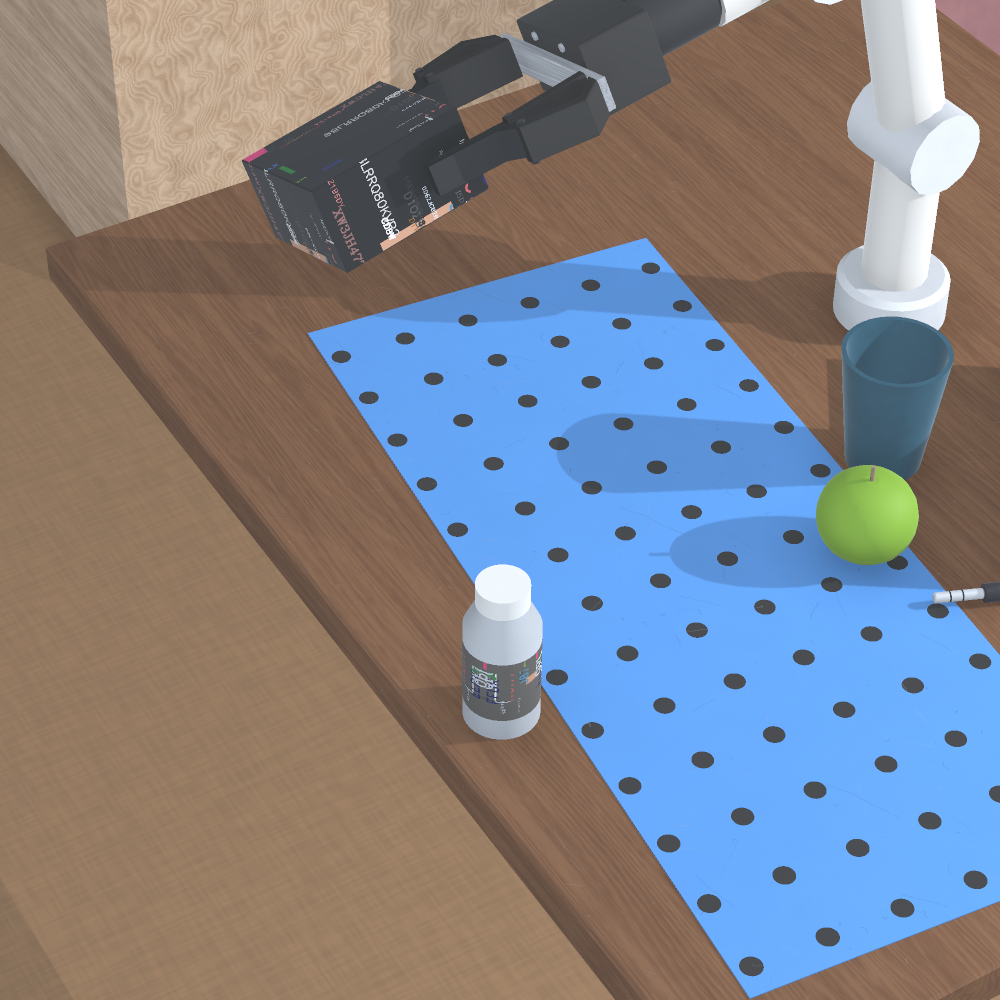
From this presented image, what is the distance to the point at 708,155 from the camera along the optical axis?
6.191ft

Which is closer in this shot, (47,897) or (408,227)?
(408,227)

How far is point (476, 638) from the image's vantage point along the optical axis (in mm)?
1431

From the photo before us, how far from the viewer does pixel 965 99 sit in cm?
194.2

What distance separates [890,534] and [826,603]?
5.5cm

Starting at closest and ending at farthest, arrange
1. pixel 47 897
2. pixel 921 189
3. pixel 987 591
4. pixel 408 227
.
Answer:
pixel 408 227 < pixel 987 591 < pixel 921 189 < pixel 47 897

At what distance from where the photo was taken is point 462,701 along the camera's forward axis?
148.3 cm

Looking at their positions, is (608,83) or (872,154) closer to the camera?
(608,83)

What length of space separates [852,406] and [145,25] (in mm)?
1406

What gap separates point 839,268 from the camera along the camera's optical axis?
5.703 ft

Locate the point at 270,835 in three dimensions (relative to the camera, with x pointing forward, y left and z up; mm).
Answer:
(2474, 212, -310)

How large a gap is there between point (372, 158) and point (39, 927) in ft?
4.005

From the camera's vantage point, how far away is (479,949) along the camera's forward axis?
2379 millimetres

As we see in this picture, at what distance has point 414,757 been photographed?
2.547 metres

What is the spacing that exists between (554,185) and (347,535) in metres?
0.379

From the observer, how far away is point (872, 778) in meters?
1.454

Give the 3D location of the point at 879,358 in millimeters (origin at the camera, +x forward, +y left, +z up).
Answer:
(1631, -231, 86)
